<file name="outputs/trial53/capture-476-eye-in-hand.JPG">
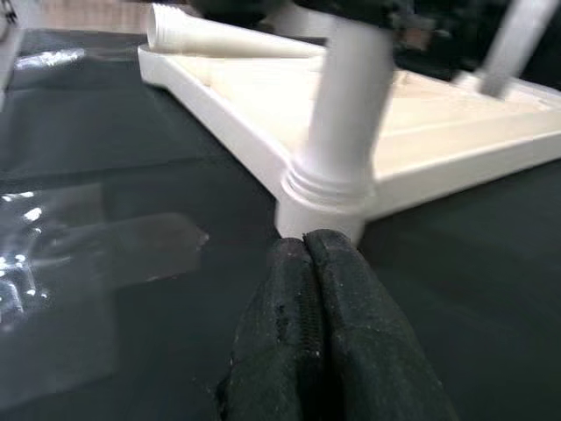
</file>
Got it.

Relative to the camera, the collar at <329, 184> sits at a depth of 16.7 cm.
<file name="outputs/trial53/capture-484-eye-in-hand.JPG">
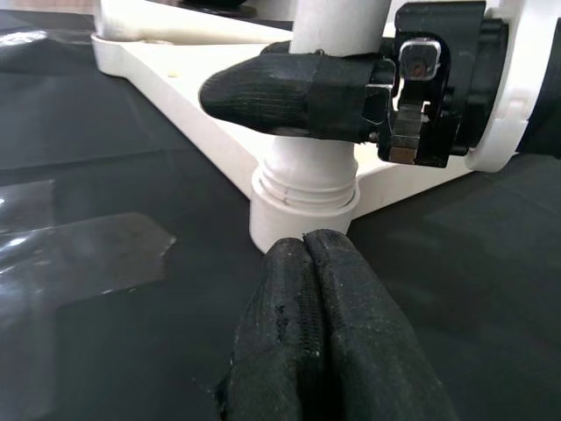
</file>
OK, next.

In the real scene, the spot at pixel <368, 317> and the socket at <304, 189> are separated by 10.0 cm, point to point.
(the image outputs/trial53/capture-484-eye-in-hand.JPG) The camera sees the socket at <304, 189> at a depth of 15.8 cm.
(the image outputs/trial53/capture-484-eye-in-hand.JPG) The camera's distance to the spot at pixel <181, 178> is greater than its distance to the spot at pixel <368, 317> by 17.7 cm.
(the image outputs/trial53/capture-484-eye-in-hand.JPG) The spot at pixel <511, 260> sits 21.6 cm from the camera.
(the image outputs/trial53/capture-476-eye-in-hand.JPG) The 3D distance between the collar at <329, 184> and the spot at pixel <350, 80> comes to 4.7 cm.
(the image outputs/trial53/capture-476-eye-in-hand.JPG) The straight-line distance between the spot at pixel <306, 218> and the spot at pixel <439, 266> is 9.1 cm.
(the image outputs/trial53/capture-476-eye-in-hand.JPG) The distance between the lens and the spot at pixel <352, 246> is 8.3 cm.
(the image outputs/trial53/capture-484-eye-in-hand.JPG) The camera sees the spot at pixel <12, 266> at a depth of 16.3 cm.
